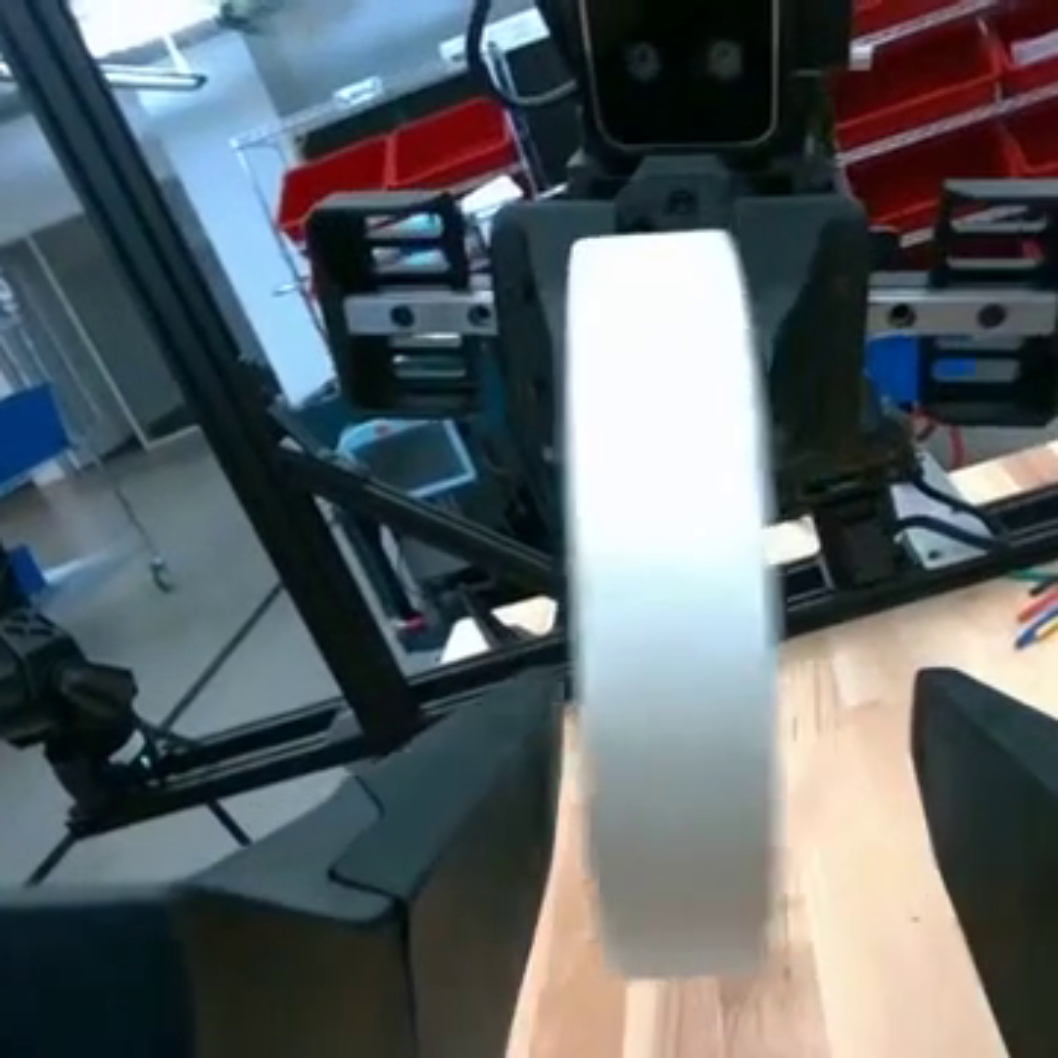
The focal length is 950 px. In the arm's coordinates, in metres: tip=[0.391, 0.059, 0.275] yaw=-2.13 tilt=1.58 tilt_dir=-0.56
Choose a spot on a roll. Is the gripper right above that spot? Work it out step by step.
Roll: at (662, 733)
Spot straight below the gripper: (741, 695)
Offset right in the picture ≈ -0.006 m
Offset up in the picture ≈ -0.017 m
Picture right, in the arm's axes = (cos(yaw), sin(yaw)) = (cos(-2.13), sin(-2.13)) = (-0.531, -0.848)
Picture up, in the arm's axes = (-sin(yaw), cos(yaw)) = (0.848, -0.531)
Move = offset right · picture right + offset up · picture up = -0.006 · (-0.531, -0.848) + (-0.017) · (0.848, -0.531) = (-0.011, 0.014) m
Goal = tip + move = (0.391, 0.059) + (-0.011, 0.014) = (0.380, 0.073) m
Length of the move = √((-0.011)² + 0.014²) = 0.018 m
Lined up (within 0.02 m)? 0.018 < 0.02, so yes
